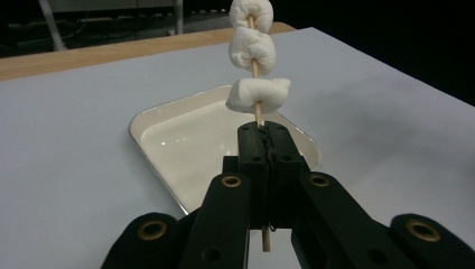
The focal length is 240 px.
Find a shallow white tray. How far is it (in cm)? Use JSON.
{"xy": [184, 131], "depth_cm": 26.0}
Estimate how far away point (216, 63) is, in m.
0.381
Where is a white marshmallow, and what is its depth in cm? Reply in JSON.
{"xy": [251, 44], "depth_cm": 11.4}
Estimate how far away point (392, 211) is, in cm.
22.8
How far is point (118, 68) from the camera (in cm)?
33.0
